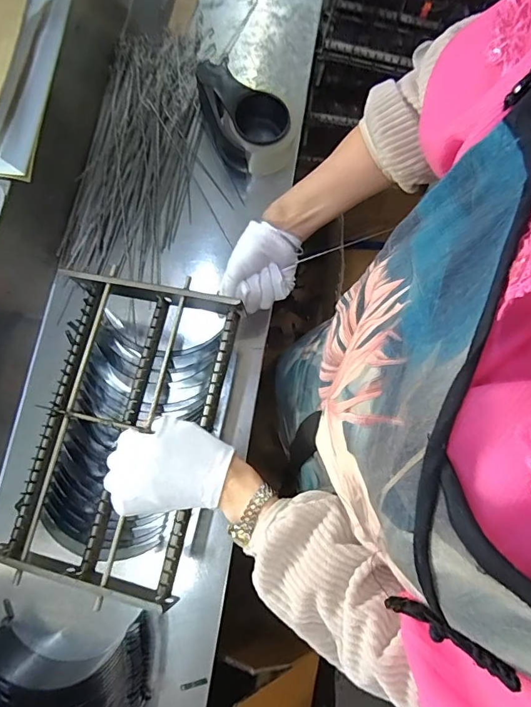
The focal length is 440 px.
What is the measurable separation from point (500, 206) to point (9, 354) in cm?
59.5

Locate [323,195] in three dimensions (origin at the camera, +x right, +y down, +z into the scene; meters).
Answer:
(0.062, -0.170, 0.482)

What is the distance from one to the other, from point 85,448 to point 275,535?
0.26m

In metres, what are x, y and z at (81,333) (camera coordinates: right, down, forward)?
(-0.215, -0.023, 0.508)

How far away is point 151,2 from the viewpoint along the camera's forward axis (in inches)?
28.81

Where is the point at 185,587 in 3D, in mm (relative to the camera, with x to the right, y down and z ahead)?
(-98, 286, 520)

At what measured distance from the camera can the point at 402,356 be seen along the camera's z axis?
204mm

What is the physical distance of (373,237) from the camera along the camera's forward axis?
1273mm

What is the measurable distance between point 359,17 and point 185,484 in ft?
2.57

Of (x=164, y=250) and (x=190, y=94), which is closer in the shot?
(x=164, y=250)

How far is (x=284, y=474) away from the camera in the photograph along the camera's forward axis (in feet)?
4.16

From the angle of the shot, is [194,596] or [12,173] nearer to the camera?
[12,173]

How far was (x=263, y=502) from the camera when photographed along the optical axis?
0.37 meters

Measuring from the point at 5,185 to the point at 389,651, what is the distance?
0.56 meters

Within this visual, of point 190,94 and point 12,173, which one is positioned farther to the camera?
point 190,94

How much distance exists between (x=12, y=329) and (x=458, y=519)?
599 mm

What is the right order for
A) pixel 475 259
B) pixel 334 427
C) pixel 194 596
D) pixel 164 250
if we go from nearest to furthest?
pixel 475 259, pixel 334 427, pixel 194 596, pixel 164 250

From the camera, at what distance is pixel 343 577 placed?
0.32 metres

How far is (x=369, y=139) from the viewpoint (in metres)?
0.44

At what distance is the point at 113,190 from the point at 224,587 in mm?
552

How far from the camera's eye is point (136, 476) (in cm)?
38.5

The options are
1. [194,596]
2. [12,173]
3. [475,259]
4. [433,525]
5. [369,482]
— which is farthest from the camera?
[194,596]

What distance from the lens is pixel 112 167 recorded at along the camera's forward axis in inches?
24.80
